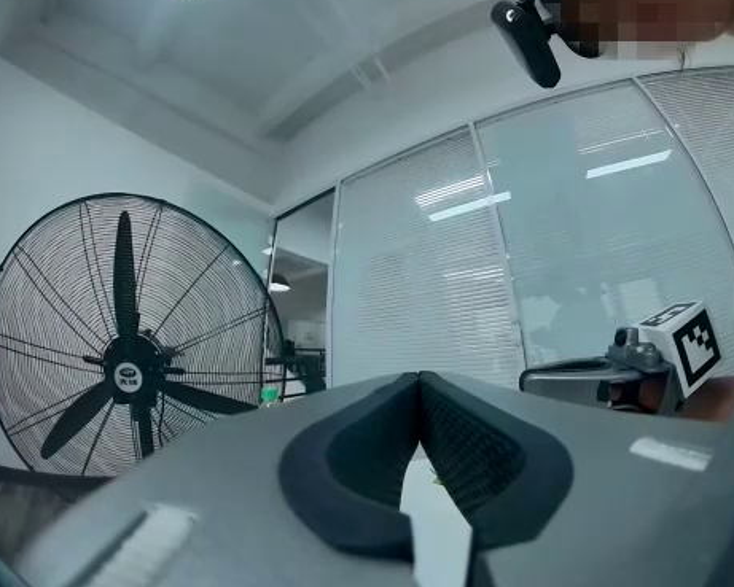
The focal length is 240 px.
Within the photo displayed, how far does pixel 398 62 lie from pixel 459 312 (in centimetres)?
241.8

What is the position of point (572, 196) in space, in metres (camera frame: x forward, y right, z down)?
(0.810, 0.962, -0.443)

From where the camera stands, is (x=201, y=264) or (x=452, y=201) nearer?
(x=201, y=264)

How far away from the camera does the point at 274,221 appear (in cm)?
248.8

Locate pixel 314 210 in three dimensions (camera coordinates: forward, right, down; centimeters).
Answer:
(212.0, -49.5, -73.5)

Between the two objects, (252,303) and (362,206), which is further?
(362,206)

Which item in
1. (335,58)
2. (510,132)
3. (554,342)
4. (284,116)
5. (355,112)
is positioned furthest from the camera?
(284,116)

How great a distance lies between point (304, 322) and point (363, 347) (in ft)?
2.164

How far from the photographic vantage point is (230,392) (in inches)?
24.53

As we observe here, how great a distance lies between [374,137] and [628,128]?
5.899ft

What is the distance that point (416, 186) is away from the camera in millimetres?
1402

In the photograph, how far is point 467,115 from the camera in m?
1.231

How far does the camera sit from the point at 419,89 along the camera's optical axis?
1.543 m

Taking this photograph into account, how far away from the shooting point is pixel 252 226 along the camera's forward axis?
2271mm

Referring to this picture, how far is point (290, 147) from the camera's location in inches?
104.89

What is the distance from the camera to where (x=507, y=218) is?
3.330ft

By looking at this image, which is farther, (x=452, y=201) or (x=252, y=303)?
(x=452, y=201)

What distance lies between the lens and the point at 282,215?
243.7 cm

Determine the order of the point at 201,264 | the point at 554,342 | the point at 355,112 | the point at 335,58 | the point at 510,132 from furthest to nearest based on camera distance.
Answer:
the point at 355,112 → the point at 335,58 → the point at 510,132 → the point at 554,342 → the point at 201,264

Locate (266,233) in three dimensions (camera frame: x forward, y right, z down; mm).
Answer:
(2399, -1038, -588)

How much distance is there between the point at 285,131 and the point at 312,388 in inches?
112.83

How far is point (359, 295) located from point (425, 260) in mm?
493

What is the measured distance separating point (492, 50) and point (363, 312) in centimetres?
230.1
